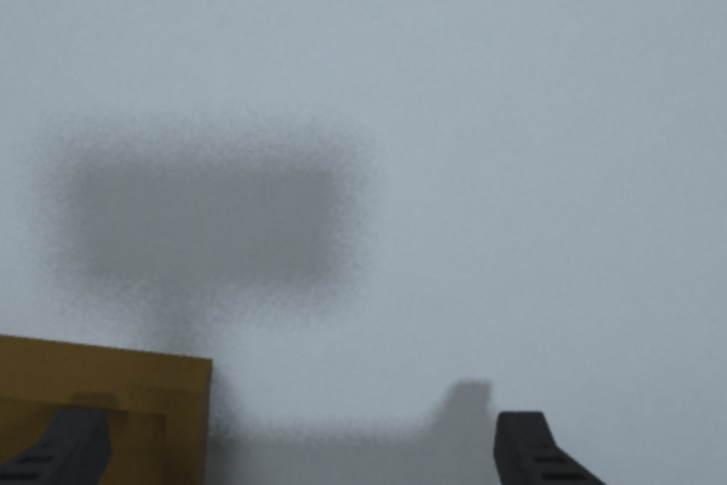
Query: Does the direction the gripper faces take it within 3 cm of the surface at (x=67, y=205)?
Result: No.
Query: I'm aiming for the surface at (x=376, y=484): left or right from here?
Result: My answer: right.
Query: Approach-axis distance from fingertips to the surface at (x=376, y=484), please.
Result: Still 26 mm.
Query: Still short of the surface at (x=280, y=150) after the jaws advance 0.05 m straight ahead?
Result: No.
